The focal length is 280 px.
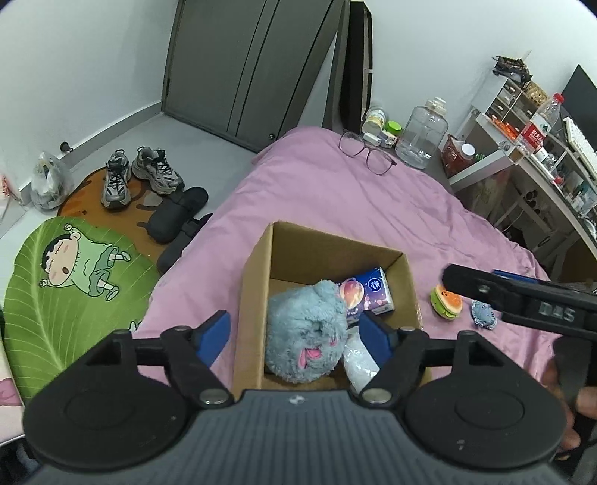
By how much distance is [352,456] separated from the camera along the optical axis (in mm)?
41

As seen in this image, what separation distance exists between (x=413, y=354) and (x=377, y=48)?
114.9cm

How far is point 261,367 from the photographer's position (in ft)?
0.581

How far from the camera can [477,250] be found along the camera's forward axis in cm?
53.8

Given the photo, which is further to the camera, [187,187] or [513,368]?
[187,187]

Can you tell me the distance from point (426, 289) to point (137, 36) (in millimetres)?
1412

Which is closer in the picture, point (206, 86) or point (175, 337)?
point (175, 337)

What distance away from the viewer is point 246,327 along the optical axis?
237mm

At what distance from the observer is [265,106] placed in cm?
115.9

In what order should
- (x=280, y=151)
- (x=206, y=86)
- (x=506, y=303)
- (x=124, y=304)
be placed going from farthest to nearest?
1. (x=206, y=86)
2. (x=124, y=304)
3. (x=280, y=151)
4. (x=506, y=303)

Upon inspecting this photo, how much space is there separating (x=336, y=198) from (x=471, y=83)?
2.927 ft

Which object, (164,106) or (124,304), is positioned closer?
(124,304)

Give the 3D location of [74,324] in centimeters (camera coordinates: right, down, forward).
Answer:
(-61.4, 21.0, 56.9)

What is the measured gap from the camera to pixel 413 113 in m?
0.704

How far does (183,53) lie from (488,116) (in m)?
1.381

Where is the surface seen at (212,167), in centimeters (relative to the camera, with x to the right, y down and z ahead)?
(-37.0, -36.1, 116.6)

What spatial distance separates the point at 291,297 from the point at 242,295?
5.6cm

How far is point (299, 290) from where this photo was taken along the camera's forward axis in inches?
10.53

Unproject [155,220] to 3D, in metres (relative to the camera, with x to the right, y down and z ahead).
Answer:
(-0.459, -0.093, 0.824)

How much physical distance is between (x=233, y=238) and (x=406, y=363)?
0.300 metres

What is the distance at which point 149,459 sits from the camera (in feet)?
0.120

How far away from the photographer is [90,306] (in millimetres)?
619

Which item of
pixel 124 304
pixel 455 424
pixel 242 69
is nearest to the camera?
pixel 455 424
